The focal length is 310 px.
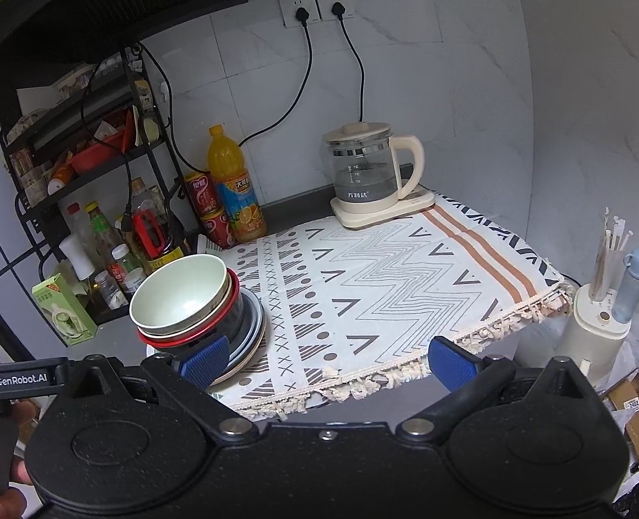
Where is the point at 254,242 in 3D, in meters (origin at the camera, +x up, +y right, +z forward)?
(0.040, -0.152, 0.718)

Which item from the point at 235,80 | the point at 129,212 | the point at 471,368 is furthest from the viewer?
the point at 235,80

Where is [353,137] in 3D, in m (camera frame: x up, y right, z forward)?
(0.238, 0.065, 0.570)

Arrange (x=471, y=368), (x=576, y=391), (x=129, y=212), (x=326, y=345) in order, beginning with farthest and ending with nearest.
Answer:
(x=129, y=212) > (x=326, y=345) > (x=471, y=368) > (x=576, y=391)

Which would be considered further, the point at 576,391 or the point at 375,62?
the point at 375,62

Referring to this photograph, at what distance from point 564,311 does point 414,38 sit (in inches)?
28.89

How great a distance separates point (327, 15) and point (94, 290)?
2.762 feet

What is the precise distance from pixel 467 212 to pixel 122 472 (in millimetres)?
699

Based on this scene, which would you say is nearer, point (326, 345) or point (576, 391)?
point (576, 391)

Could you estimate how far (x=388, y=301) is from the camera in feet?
1.525

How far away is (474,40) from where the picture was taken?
0.660 meters

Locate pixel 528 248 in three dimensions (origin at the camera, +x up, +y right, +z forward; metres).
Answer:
(0.021, 0.375, 0.466)

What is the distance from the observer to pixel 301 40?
59.4cm

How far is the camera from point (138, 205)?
1.694ft

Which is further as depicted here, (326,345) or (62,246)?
(62,246)

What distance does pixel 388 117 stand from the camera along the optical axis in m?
0.745

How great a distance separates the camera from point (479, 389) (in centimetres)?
6.8

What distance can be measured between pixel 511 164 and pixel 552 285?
0.705 m

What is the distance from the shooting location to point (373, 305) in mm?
466

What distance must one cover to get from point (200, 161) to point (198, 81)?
19.9 cm

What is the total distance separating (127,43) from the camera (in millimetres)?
439

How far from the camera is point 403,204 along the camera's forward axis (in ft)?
2.163

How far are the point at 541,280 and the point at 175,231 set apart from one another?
654mm
